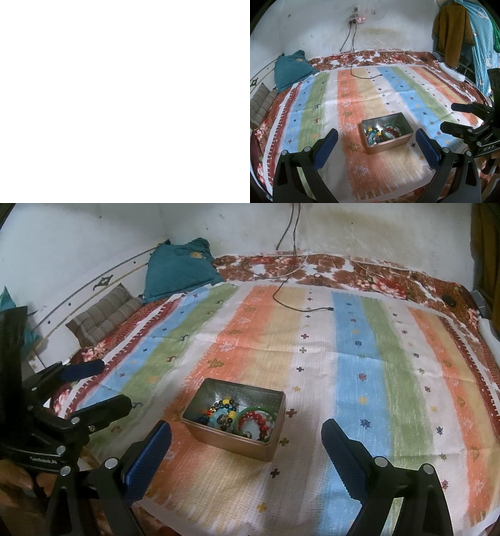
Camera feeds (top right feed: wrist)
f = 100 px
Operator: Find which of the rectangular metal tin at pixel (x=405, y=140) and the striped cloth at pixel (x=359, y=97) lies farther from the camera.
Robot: Probably the striped cloth.
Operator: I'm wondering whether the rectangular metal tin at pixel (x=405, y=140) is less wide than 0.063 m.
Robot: nope
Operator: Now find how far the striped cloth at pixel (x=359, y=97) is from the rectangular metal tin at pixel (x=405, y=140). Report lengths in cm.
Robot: Approximately 30.1 cm.
